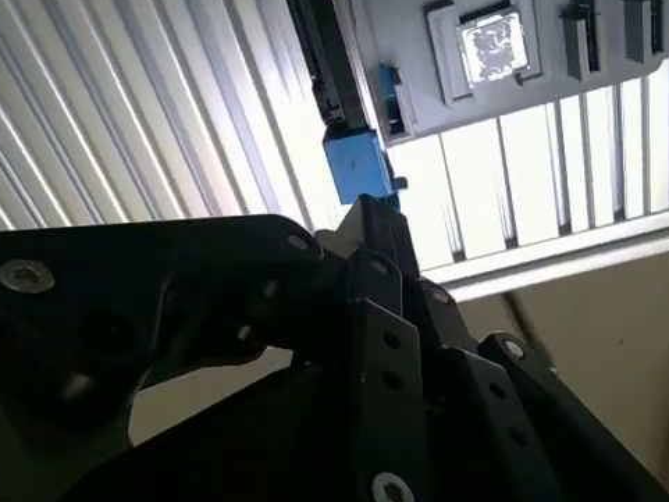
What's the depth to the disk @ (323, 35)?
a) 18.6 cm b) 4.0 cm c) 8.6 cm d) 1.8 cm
a
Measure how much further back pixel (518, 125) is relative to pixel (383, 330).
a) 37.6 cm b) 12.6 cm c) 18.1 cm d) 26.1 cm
d
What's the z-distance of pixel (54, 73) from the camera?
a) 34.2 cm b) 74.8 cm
a
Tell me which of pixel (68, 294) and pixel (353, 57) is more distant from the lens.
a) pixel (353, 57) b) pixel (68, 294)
a
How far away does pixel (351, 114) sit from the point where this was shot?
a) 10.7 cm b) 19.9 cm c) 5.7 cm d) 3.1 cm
b
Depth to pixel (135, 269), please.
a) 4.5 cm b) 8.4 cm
b
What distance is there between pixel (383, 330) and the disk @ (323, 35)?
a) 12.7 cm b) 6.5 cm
a
